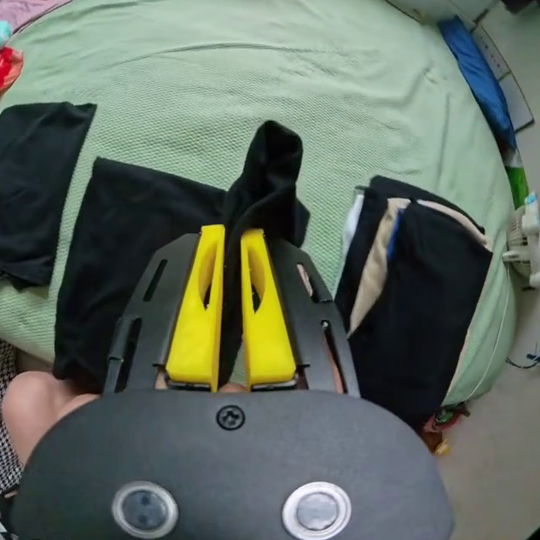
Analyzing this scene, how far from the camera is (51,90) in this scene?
251 mm

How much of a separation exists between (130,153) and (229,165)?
0.529ft

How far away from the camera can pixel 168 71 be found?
0.311 m

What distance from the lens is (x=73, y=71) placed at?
26.1 cm

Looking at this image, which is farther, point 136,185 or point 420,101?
point 420,101

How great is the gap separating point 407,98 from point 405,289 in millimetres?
526

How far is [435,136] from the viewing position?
0.458m

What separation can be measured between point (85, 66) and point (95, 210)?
1.148 feet

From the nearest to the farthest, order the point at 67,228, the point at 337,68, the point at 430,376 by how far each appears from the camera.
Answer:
the point at 430,376 < the point at 67,228 < the point at 337,68

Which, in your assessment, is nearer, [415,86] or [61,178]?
[61,178]

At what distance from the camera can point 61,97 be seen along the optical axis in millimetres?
258

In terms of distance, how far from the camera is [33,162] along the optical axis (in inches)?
9.39

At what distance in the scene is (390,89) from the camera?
1.426ft

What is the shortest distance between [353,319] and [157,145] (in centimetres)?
38.0

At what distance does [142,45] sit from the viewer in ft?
0.969

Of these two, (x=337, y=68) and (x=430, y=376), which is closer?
(x=430, y=376)

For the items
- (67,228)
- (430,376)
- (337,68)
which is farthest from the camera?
(337,68)

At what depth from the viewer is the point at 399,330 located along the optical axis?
24.1 cm

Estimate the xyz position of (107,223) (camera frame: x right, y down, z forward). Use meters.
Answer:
(-0.225, -0.060, 0.276)

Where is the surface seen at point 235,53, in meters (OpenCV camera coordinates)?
(-0.056, -0.433, 0.347)

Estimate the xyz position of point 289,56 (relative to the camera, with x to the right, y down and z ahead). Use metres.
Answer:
(0.059, -0.457, 0.384)

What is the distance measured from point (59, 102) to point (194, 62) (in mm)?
270

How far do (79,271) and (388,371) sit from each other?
41.7 centimetres
